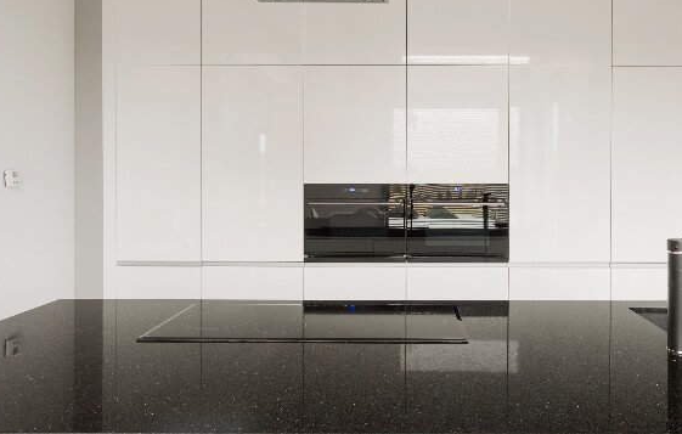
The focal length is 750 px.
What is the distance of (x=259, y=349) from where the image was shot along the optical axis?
5.21ft

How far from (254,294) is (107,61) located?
138cm

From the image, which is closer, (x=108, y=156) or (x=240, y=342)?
(x=240, y=342)

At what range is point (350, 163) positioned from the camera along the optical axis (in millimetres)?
3771

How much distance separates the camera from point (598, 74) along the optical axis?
12.2 ft

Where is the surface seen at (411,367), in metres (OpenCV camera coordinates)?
(0.13, 0.28, 1.41)

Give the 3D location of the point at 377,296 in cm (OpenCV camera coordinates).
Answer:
(18, 39, 376)

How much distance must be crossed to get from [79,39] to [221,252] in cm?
129

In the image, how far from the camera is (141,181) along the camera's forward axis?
12.5 feet

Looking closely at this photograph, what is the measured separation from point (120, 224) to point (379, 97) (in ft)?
4.75

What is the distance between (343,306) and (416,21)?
201cm

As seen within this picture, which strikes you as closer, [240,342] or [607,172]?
[240,342]

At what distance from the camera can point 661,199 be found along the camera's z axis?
374 centimetres

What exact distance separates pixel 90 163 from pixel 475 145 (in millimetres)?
1941

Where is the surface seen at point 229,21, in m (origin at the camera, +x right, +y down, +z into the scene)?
(-0.55, -0.97, 3.75)

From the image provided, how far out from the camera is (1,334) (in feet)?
5.77

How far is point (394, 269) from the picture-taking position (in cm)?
376

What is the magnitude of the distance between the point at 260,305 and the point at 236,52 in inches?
74.6

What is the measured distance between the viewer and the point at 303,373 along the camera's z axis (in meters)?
1.36

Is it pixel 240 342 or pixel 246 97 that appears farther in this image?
pixel 246 97

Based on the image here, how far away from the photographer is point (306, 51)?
3.74 m
